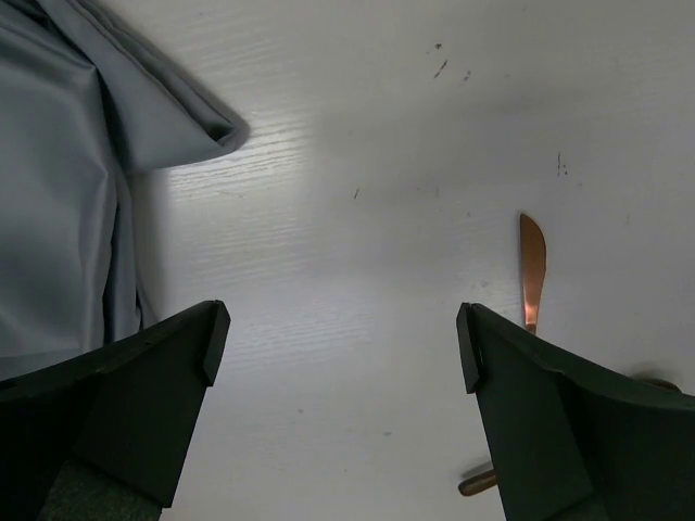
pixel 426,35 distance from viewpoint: 22 cm
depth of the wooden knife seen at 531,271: 26 cm
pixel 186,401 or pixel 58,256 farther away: pixel 58,256
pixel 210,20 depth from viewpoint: 22 cm
